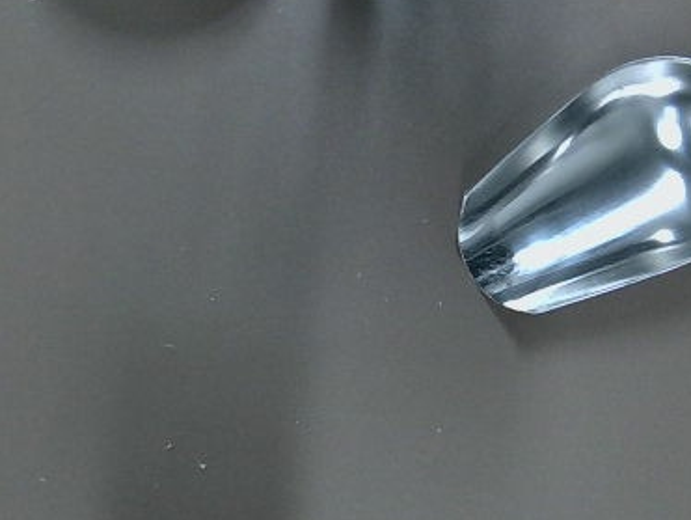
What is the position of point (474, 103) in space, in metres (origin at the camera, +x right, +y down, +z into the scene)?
(0.066, -0.080, 0.447)

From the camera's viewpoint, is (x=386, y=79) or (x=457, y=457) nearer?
(x=457, y=457)

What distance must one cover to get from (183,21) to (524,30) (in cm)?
17.8

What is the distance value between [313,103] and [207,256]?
0.315 ft

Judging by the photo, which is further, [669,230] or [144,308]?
[144,308]

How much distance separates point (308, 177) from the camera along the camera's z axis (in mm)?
443

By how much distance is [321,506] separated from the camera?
0.41 meters

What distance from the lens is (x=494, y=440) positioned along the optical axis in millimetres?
418

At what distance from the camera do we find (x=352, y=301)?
0.43m

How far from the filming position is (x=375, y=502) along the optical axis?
415mm

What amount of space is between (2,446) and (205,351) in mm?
110

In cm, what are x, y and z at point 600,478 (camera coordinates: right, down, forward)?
(12.4, 10.6, 41.3)

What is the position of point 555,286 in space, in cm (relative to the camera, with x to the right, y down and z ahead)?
(10.1, 1.3, 41.3)

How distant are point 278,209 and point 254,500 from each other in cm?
14.5

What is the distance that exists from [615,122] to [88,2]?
0.28 m

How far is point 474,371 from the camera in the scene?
1.390 feet

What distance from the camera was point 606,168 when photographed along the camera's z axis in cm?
40.9

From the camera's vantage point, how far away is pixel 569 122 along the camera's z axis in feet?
1.36

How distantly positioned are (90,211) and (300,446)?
16.1 centimetres

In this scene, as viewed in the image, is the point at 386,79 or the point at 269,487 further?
the point at 386,79

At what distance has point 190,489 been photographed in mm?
419
